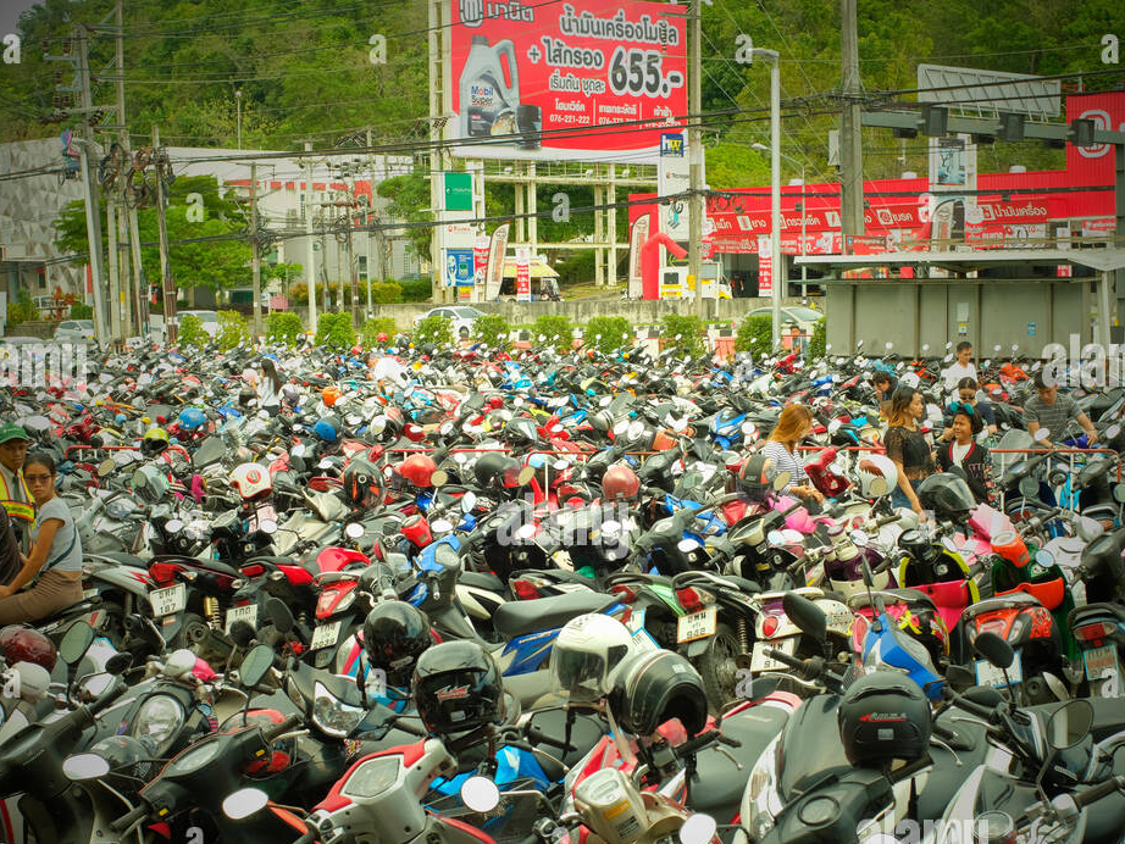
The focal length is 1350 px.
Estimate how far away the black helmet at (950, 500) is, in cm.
735.5
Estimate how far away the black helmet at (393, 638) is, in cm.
467.6
